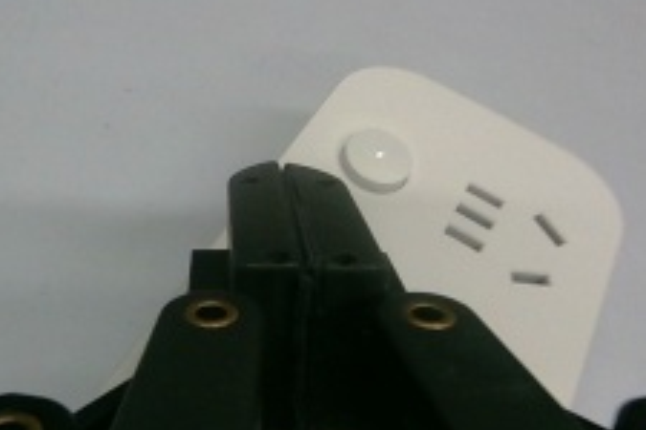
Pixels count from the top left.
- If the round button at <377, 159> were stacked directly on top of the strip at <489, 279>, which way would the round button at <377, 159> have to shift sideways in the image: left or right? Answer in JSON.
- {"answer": "right"}
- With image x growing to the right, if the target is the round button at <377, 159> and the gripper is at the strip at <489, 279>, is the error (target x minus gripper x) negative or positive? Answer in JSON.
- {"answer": "negative"}
